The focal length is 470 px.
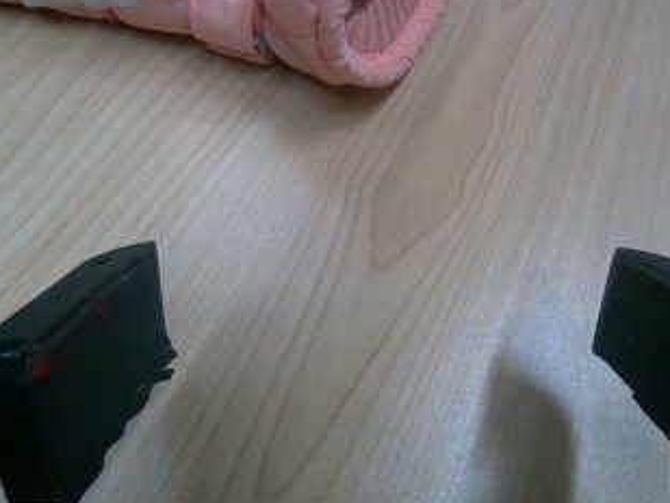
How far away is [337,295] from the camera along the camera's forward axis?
0.117m

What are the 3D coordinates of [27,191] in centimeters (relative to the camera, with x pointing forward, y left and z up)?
(13.0, 8.6, 1.7)

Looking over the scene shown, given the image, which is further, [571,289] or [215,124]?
[215,124]

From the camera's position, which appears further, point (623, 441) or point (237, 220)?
point (237, 220)

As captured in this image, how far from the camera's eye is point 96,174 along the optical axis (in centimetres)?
13.4

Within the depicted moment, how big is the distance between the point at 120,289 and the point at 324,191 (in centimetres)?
6.9

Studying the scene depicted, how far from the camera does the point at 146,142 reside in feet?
0.462

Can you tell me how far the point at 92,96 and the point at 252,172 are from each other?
6.2 cm

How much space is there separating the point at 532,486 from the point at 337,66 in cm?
11.4

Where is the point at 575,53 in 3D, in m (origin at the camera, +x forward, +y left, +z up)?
(0.169, -0.087, 0.072)

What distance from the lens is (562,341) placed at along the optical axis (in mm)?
112

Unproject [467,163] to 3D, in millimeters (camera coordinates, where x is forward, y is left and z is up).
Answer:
(140, -39, 26)

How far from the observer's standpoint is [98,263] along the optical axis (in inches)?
3.19

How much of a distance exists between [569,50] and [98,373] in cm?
18.1

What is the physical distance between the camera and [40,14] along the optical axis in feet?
0.563

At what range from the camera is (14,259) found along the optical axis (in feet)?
0.391

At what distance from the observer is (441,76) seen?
0.525 feet

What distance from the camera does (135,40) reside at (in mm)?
166

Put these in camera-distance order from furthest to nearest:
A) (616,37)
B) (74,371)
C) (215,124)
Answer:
(616,37), (215,124), (74,371)

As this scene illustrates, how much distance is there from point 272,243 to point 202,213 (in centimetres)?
2.2

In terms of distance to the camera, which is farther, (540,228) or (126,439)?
(540,228)

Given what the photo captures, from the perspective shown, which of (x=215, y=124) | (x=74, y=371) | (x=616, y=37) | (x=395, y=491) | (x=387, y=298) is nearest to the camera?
(x=74, y=371)

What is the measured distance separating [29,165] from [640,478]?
0.172m
